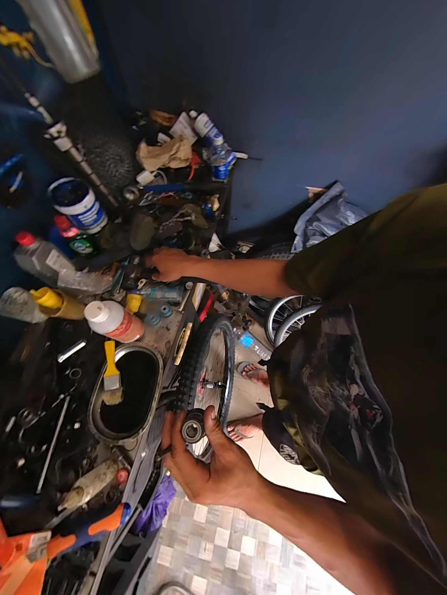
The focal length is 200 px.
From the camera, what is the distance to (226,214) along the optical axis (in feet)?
3.678

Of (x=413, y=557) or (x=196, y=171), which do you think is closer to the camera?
(x=413, y=557)

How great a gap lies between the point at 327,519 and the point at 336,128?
3.247 feet

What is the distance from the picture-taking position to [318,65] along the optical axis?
0.447m

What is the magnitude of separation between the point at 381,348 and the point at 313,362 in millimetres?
173

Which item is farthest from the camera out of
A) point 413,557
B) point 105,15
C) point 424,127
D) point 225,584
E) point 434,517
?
point 225,584

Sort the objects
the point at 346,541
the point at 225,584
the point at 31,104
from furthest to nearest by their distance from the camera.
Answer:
the point at 225,584 > the point at 31,104 > the point at 346,541

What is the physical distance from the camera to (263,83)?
50.6 cm

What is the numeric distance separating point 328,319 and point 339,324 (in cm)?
4.6

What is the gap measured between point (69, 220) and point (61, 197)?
0.262 ft

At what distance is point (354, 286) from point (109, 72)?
101.9 centimetres

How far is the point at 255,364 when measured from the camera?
134.7cm

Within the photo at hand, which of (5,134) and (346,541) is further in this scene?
(5,134)

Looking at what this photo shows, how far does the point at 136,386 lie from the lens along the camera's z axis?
2.666ft

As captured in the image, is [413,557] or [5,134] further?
[5,134]

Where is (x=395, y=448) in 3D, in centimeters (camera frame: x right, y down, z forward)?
(16.2, 14.2, 19.1)

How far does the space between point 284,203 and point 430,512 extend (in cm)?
106.8

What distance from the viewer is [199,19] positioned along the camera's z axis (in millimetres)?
415

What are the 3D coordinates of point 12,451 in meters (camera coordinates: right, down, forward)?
(-0.487, 0.356, 0.467)

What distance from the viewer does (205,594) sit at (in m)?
0.965

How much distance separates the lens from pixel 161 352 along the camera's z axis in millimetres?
554

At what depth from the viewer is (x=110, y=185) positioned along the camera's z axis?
0.657 meters

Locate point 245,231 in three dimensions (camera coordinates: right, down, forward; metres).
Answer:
(0.135, -0.408, 1.249)
